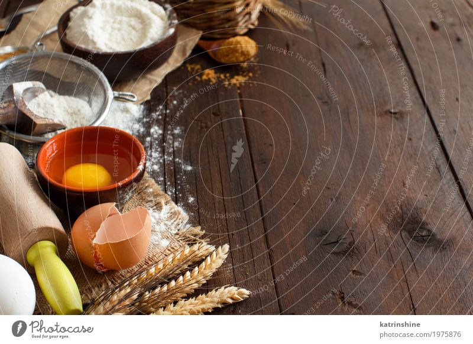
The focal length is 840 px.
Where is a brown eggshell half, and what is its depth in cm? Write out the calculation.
Location: (89, 231)
Edges: (78, 258), (102, 203)
Apparent size = √((102 - 78)² + (258 - 203)²) = 60 px
Actual size ≈ 4.6 cm
Distance = focal length · actual size / apparent size = 840 · 4.6 / 60 = 64.4 cm
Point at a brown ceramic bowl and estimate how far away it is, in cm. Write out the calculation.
Location: (96, 152)
Edges: (36, 174), (145, 156)
Apparent size = √((145 - 36)² + (174 - 156)²) = 110 px
Actual size ≈ 9.2 cm
Distance = focal length · actual size / apparent size = 840 · 9.2 / 110 = 70.3 cm
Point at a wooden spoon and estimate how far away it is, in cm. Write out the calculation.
Location: (214, 48)
Edges: (198, 41), (244, 61)
Apparent size = √((244 - 198)² + (61 - 41)²) = 50 px
Actual size ≈ 5.2 cm
Distance = focal length · actual size / apparent size = 840 · 5.2 / 50 = 87.4 cm
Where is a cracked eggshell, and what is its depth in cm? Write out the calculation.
Location: (111, 237)
Edges: (71, 242), (151, 231)
Apparent size = √((151 - 71)² + (242 - 231)²) = 81 px
Actual size ≈ 6.1 cm
Distance = focal length · actual size / apparent size = 840 · 6.1 / 81 = 63.3 cm
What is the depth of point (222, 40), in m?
0.89
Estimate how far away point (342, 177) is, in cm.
75.4
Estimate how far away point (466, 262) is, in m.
0.69
